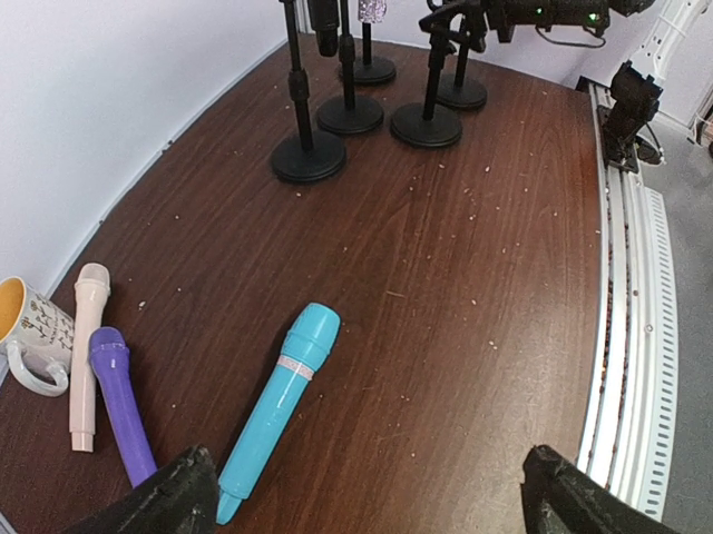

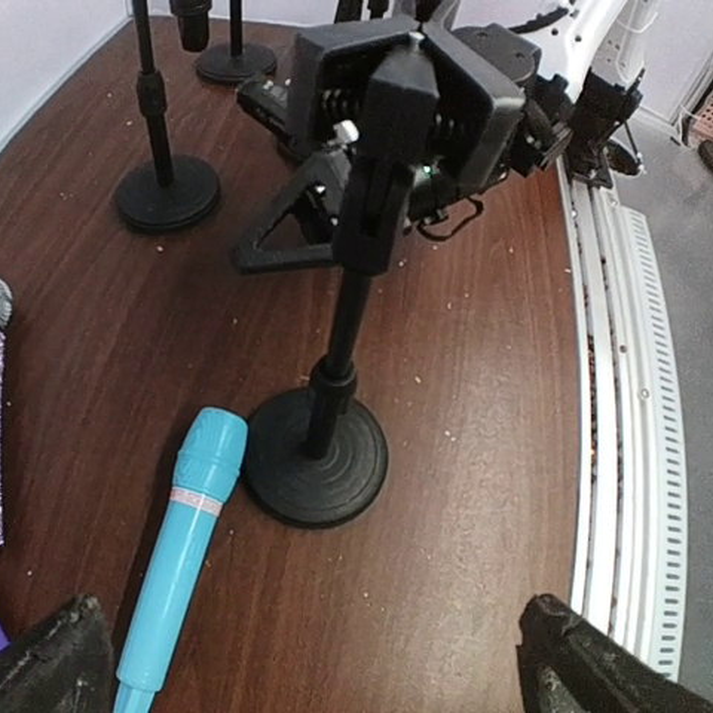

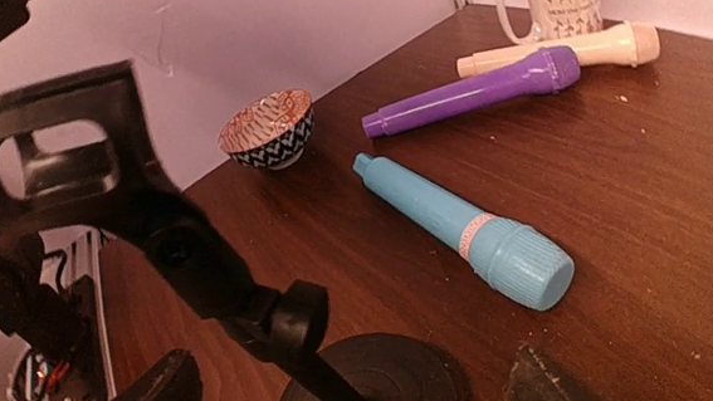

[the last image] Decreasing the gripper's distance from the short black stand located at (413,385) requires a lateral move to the right.
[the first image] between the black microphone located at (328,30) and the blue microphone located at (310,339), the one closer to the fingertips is the blue microphone.
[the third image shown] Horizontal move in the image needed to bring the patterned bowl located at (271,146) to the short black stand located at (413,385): right.
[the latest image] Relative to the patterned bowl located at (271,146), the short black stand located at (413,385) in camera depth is closer.
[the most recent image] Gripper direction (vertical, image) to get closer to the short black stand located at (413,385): down.
